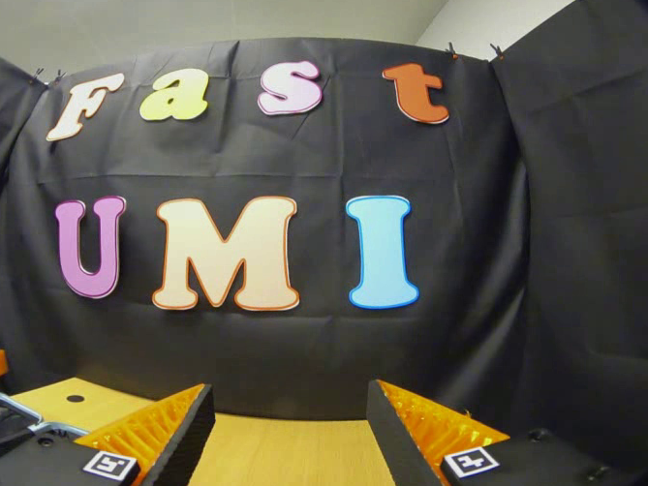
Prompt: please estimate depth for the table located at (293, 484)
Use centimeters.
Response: 39.6cm

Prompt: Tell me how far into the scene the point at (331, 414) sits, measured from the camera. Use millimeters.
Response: 669mm

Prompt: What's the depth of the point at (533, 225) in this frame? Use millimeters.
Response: 784mm

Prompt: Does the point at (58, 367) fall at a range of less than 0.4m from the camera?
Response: no

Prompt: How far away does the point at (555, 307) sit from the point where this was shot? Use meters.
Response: 0.655m

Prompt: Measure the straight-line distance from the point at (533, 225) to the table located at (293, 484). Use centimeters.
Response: 96.0cm

